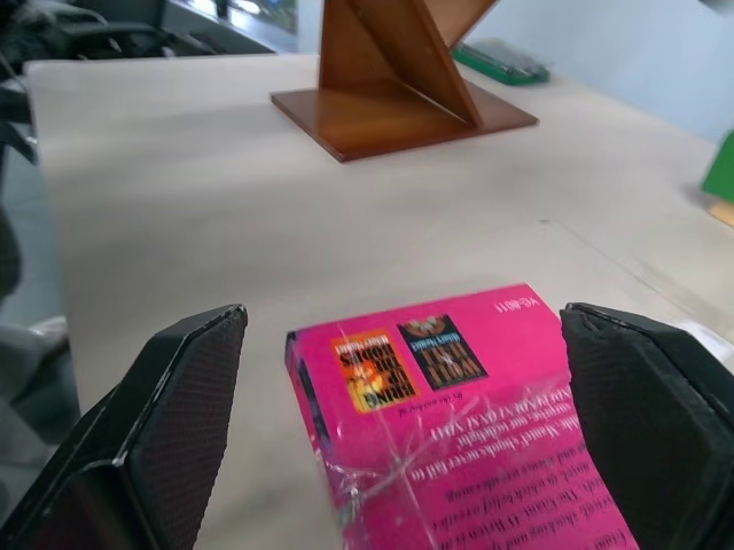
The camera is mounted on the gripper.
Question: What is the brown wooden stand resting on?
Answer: The pale tabletop

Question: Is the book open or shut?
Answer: Shut

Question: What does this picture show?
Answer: A gripper's two black fingers are on either side of a bright pink book lying on a pale table, with a brown wooden stand and some green objects farther back.

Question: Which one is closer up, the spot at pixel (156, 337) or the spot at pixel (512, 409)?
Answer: The spot at pixel (156, 337) is nearer.

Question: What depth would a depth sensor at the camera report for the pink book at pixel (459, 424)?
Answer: Somewhere near 0.180 m.

